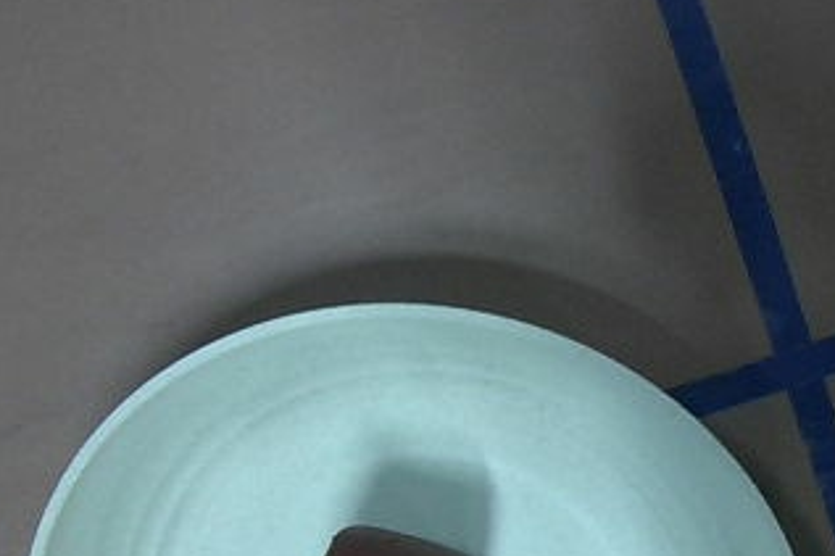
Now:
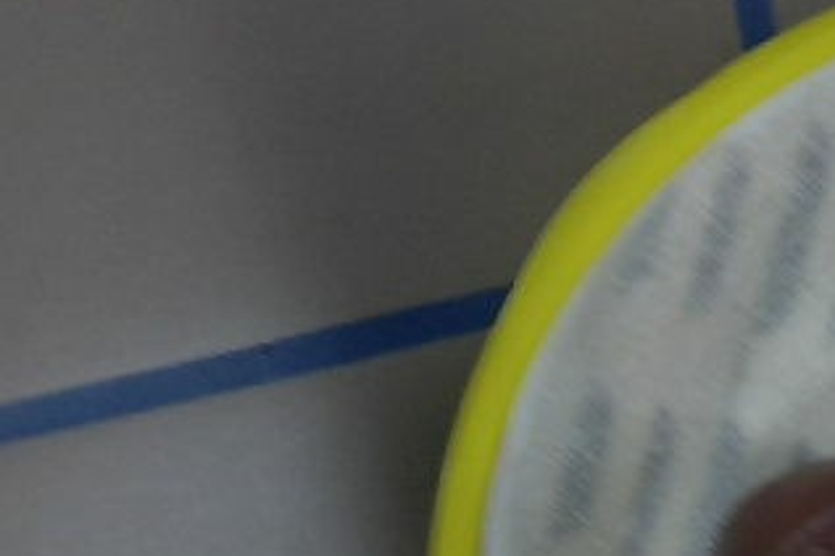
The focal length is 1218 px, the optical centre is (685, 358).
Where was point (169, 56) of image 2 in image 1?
out of view
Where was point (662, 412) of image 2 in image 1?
out of view
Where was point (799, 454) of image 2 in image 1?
out of view
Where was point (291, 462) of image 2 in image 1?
out of view
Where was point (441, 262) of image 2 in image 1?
out of view
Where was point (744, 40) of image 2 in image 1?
out of view
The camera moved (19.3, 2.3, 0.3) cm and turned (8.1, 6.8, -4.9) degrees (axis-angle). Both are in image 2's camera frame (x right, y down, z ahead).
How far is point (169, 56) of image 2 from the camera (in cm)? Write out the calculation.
Match in image 1: out of view, so can't triangulate
Depth ≈ 30.0 cm
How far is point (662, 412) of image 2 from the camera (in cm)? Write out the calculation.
Match in image 1: out of view, so can't triangulate
Depth ≈ 23.5 cm
